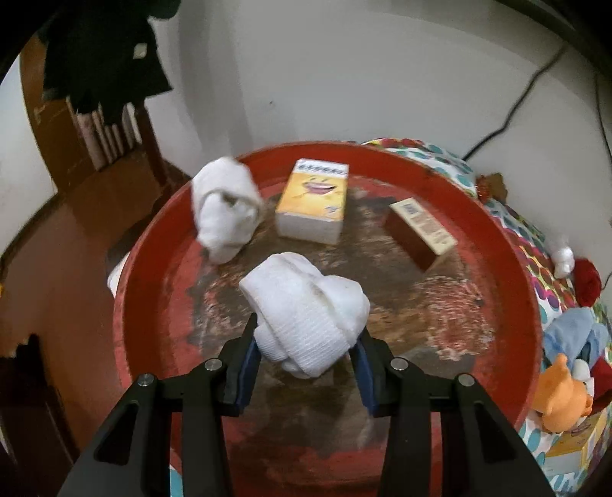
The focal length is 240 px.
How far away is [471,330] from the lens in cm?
15.1

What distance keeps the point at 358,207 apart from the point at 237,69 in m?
0.582

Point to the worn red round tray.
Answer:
[508,275]

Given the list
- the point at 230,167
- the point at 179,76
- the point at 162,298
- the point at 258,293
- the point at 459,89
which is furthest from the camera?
the point at 179,76

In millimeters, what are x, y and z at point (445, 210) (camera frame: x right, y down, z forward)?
(159, -56, 230)

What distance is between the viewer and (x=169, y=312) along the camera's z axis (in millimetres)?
155

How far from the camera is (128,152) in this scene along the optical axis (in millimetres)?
1728

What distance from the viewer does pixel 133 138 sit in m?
1.670

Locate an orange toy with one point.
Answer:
(562,398)

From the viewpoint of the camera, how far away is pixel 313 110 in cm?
44.1

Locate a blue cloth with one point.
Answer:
(570, 332)

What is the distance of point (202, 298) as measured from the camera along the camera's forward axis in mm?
165

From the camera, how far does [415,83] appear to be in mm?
271

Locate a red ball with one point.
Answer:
(587, 278)

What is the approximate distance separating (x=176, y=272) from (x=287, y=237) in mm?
101

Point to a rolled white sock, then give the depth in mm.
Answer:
(306, 310), 96 mm

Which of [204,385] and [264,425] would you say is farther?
[264,425]

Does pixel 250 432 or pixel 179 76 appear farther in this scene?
pixel 179 76

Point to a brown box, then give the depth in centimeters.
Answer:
(419, 233), 17.6 centimeters

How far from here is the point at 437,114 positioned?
11.13 inches

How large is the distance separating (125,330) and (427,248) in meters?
0.223

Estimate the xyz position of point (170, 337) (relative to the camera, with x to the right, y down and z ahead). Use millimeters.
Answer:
(-96, 56, 142)

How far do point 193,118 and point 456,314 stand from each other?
1.057 m
